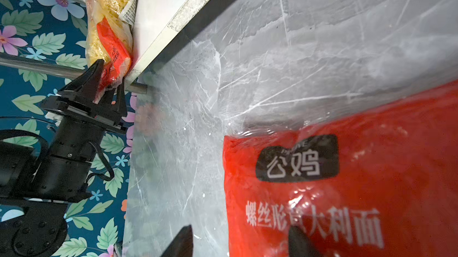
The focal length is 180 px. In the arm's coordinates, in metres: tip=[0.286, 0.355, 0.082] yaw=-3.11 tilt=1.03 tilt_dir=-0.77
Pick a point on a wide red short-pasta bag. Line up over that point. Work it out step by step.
Wide red short-pasta bag: pixel (379, 179)
Going straight down, the gripper lands at: (267, 225)
Gap right in the image ≈ 0.057 m
Gap up in the image ≈ 0.027 m
Image right, in the arm's axes = (cos(yaw), sin(yaw)) = (cos(-3.11), sin(-3.11)) = (-1.000, -0.032)
Image up, in the arm's axes = (-sin(yaw), cos(yaw)) = (0.032, -1.000)
Move = gap right * image right + gap up * image up = 0.057 * (-1.000, -0.032) + 0.027 * (0.032, -1.000) = (-0.056, -0.029) m
New position = tip + move = (0.286, 0.355) + (-0.056, -0.029) = (0.230, 0.326) m
Distance to move = sqrt((-0.056)^2 + (-0.029)^2) = 0.063 m
Lined up before the move (within 0.02 m)? 0.063 >= 0.02, so no
